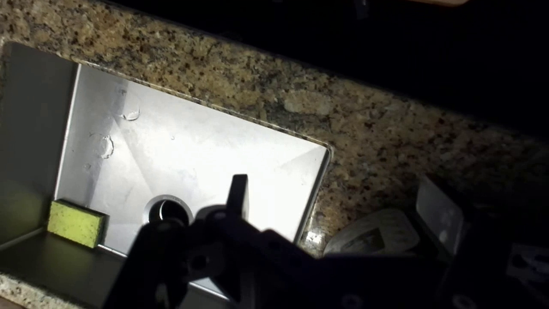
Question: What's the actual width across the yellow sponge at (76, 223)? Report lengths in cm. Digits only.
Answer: 7.9

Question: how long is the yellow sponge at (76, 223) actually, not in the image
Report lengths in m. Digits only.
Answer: 0.126

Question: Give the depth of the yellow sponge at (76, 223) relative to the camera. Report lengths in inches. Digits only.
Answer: 26.5

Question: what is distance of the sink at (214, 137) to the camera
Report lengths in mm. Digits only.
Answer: 607

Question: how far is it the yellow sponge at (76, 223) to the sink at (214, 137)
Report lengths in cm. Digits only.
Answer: 36.1

